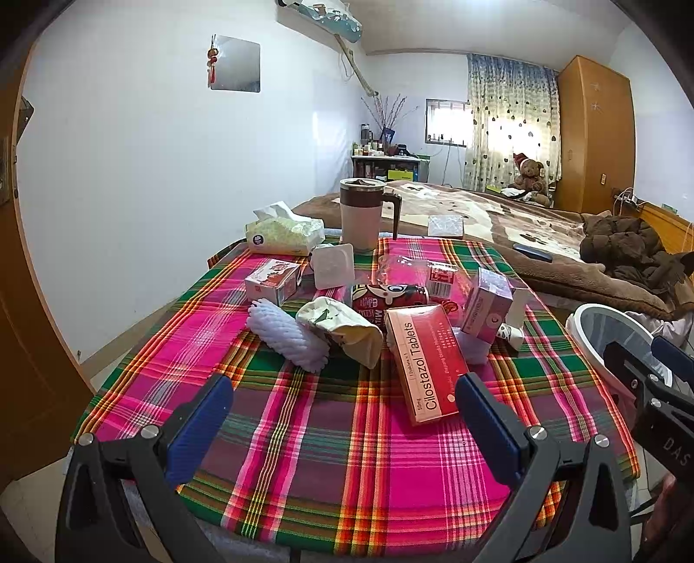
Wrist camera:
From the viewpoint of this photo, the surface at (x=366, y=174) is 251.7 centimetres away.
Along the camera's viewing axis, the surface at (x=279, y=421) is 19.8 centimetres out.
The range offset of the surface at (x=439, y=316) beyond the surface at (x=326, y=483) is 9.5 centimetres.
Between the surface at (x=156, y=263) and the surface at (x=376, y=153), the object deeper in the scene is the surface at (x=376, y=153).
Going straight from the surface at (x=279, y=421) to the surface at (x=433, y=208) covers 115.9 centimetres.
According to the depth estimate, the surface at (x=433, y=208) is 112.6 centimetres from the camera.
